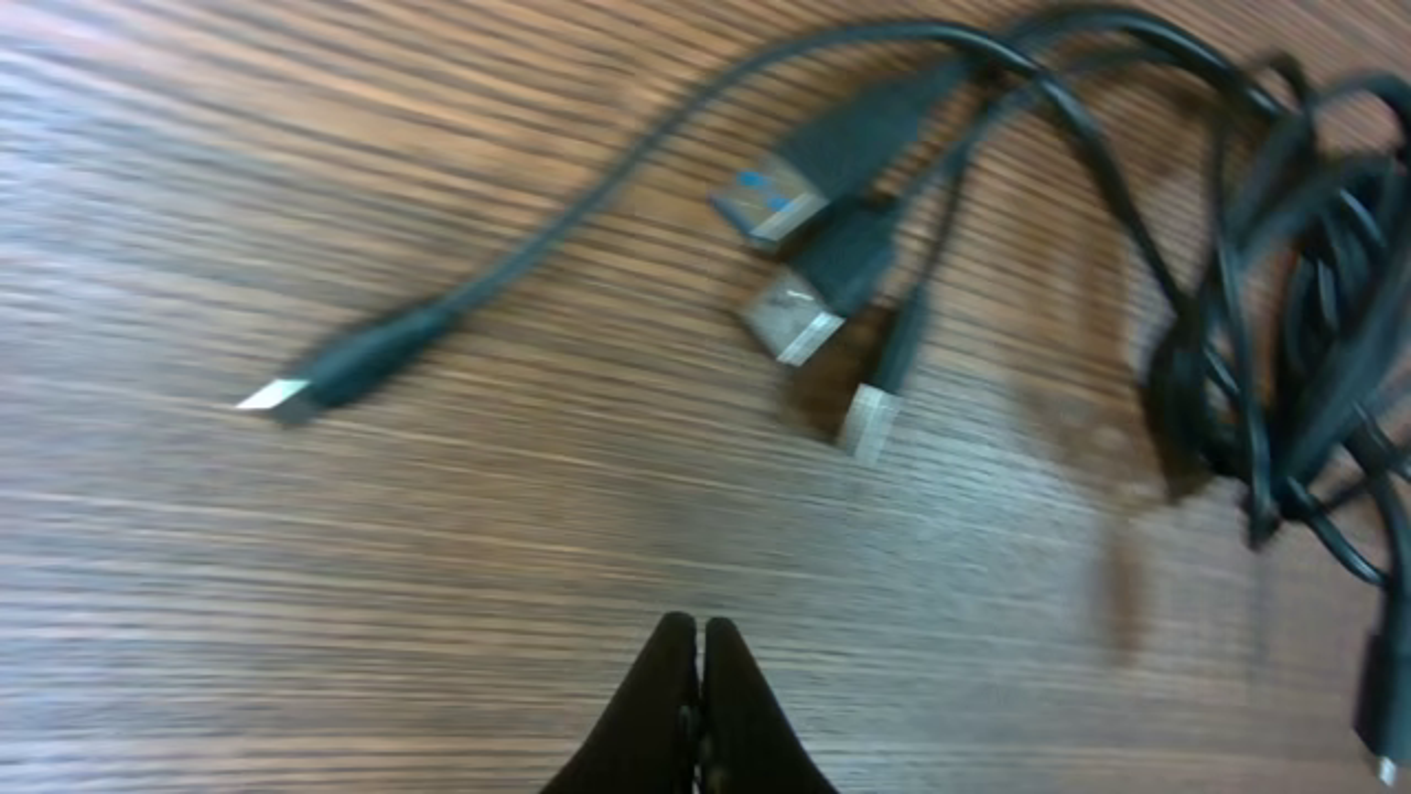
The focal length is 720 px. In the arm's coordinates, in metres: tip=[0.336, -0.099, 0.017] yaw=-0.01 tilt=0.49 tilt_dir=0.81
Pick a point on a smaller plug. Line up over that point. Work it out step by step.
Smaller plug: at (369, 353)
Spot straight below the gripper: (641, 575)
Gap right in the picture ≈ -0.040 m
Gap up in the picture ≈ 0.040 m
Picture right, in the arm's axes = (cos(yaw), sin(yaw)) = (cos(-0.01), sin(-0.01)) = (1.000, -0.010)
Picture up, in the arm's axes = (-sin(yaw), cos(yaw)) = (0.010, 1.000)
Move = gap right · picture right + gap up · picture up = -0.040 · (1.000, -0.010) + 0.040 · (0.010, 1.000) = (-0.040, 0.040) m
Target = tip + move = (0.336, -0.099) + (-0.040, 0.040) = (0.296, -0.059) m
Length of the move = √((-0.040)² + 0.040²) = 0.057 m
Lined up before the move (within 0.02 m)? 0.057 ≥ 0.02, so no
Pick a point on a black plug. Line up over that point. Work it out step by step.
Black plug: at (825, 287)
Spot straight below the gripper: (641, 575)
Gap right in the picture ≈ 0.030 m
Gap up in the picture ≈ 0.050 m
Picture right, in the arm's axes = (cos(yaw), sin(yaw)) = (cos(-0.01), sin(-0.01)) = (1.000, -0.010)
Picture up, in the arm's axes = (-sin(yaw), cos(yaw)) = (0.010, 1.000)
Move = gap right · picture right + gap up · picture up = 0.030 · (1.000, -0.010) + 0.050 · (0.010, 1.000) = (0.030, 0.050) m
Target = tip + move = (0.336, -0.099) + (0.030, 0.050) = (0.366, -0.049) m
Length of the move = √(0.030² + 0.050²) = 0.058 m
Lined up before the move (within 0.02 m)? 0.058 ≥ 0.02, so no
